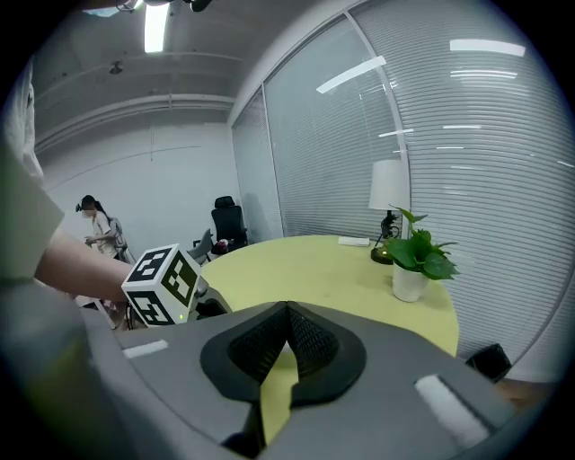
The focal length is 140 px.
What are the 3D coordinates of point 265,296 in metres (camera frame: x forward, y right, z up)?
(0.383, -0.067, -0.195)

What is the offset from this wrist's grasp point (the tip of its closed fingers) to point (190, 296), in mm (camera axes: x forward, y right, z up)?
(25, -109, -24)

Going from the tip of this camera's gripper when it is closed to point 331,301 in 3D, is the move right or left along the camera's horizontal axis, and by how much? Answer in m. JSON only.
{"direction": "right", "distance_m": 0.124}

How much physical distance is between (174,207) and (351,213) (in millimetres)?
2412

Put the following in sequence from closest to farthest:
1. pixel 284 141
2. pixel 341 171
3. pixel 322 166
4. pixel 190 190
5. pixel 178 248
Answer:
pixel 178 248 → pixel 341 171 → pixel 322 166 → pixel 284 141 → pixel 190 190

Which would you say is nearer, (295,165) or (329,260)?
(329,260)

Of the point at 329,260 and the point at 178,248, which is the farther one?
the point at 329,260

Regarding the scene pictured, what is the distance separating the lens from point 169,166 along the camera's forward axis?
161.3 cm

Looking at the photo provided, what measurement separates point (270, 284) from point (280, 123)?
4.332 feet

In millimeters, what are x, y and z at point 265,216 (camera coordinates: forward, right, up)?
(1676, -279, 179)

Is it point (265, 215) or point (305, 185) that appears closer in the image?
point (305, 185)

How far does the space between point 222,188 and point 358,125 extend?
7.190 feet

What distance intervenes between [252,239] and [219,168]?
1361 millimetres

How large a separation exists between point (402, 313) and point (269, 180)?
58.04 inches

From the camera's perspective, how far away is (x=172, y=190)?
171.3cm

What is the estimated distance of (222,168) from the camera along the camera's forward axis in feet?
6.900

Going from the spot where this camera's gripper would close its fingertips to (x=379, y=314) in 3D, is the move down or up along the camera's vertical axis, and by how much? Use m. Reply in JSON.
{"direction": "down", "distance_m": 0.140}

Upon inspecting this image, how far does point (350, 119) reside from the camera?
2.039 ft

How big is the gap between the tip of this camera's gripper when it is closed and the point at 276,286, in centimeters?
34.7

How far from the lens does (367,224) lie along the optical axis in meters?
0.742

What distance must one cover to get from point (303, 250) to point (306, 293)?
13.28 inches

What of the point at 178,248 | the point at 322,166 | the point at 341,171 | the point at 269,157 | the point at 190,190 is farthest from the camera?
the point at 190,190

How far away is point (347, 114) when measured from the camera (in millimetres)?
623

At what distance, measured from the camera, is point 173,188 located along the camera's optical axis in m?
1.717

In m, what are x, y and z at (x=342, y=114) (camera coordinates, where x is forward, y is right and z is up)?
(0.642, 0.335, 0.712)

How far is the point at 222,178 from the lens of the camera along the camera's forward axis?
6.997 ft

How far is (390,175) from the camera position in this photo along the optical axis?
37.2 cm
